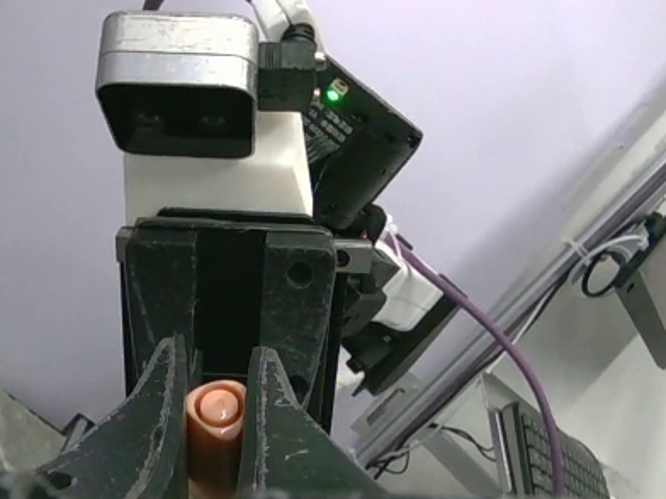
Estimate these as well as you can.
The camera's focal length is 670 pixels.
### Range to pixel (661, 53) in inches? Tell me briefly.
From the viewpoint of this photo, pixel (661, 53) is 32.1 in away.

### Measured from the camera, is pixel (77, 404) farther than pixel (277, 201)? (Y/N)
Y

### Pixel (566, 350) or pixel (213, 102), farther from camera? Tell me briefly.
Of the pair pixel (566, 350) and pixel (213, 102), the one farther out is pixel (566, 350).

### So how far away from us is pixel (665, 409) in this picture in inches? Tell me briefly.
In camera coordinates, pixel (665, 409) has a depth of 38.7 in.

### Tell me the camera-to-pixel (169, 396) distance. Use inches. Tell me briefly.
Pixel (169, 396) is at a depth of 4.1 in.

